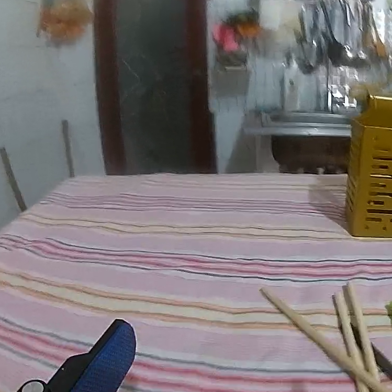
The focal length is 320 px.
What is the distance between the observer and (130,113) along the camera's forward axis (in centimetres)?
173.2

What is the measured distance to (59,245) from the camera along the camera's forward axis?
36.9cm

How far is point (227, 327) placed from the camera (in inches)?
9.03

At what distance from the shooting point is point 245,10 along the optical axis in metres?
1.378

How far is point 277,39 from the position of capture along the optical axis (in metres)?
1.354

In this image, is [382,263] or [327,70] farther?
[327,70]

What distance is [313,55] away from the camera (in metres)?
1.351

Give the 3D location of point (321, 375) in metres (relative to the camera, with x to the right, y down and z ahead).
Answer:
(0.077, 0.115, 0.173)

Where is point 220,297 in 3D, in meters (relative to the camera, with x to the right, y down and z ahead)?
(0.020, 0.086, 0.265)

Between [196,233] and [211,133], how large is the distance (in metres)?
1.359

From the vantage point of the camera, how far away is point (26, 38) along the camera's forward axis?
133.8cm

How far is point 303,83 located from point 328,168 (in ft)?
1.733

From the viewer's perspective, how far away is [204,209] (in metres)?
0.433

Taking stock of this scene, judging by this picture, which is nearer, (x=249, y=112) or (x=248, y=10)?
(x=248, y=10)

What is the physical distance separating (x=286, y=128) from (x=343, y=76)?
650 millimetres

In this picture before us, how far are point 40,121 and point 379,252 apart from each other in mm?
1693

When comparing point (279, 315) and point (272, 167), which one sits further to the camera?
point (272, 167)
